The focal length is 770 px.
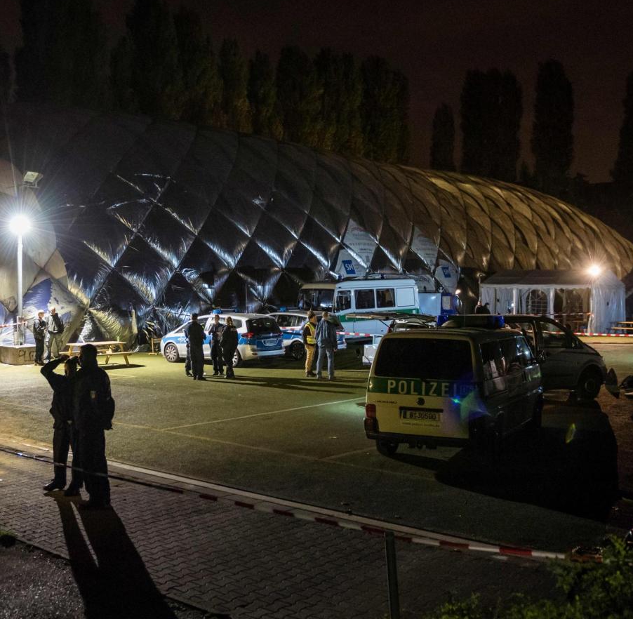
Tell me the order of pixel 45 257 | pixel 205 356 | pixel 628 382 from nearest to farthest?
pixel 628 382
pixel 205 356
pixel 45 257

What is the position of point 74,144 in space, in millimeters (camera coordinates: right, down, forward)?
(-9584, -6524, 30113)

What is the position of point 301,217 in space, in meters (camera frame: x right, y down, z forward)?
(-0.65, -3.98, 32.96)

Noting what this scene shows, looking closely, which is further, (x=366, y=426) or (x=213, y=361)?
(x=213, y=361)

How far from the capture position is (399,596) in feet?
17.8

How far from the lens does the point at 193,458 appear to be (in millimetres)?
10343

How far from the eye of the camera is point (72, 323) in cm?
2594

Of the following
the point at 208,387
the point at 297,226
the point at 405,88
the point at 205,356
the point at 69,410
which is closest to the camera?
the point at 69,410

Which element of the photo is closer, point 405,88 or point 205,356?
point 205,356

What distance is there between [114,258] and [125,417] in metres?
14.5

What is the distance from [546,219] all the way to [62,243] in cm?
3150

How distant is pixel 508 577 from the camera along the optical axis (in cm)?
584

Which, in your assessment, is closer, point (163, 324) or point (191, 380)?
point (191, 380)

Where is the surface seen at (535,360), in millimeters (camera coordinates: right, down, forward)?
(3409, 790, 12002)

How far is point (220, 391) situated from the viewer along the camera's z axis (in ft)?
56.2

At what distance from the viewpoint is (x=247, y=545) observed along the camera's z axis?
22.0 ft

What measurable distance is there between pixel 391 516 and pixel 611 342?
84.5 ft

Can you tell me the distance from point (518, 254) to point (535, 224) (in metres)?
4.68

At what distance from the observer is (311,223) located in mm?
33162

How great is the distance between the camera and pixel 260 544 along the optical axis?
22.1ft

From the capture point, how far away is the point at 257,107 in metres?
64.6

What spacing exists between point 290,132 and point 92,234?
139ft

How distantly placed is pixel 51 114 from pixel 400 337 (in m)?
26.1
